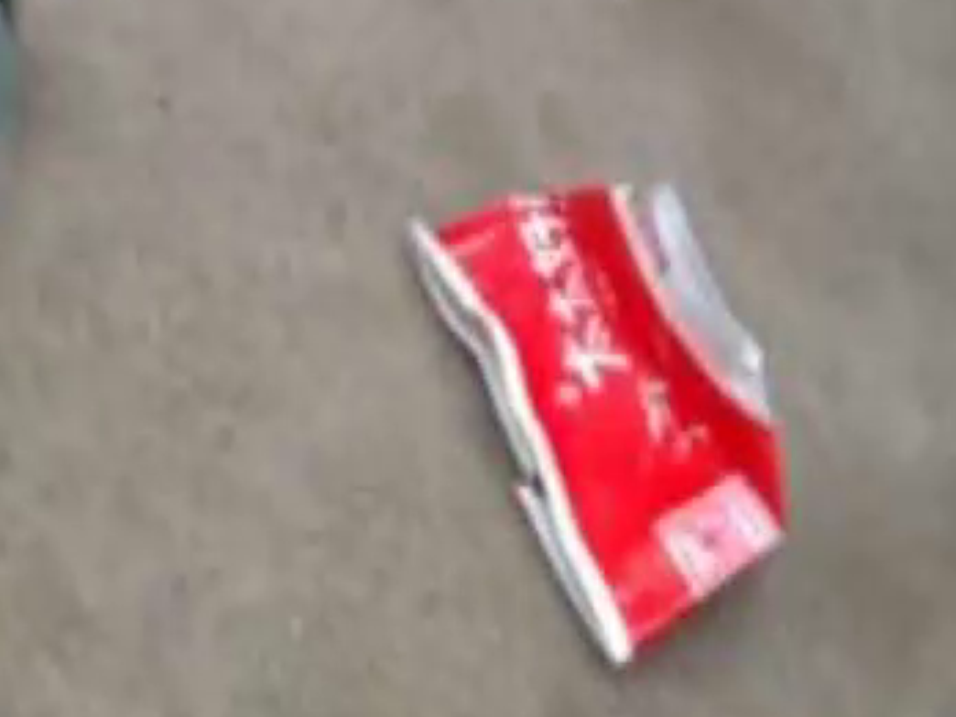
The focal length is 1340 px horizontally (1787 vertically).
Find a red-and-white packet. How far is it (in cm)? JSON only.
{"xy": [624, 372], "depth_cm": 48.0}
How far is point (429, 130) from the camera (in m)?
0.580
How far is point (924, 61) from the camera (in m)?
0.730
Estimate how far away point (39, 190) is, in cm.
49.8
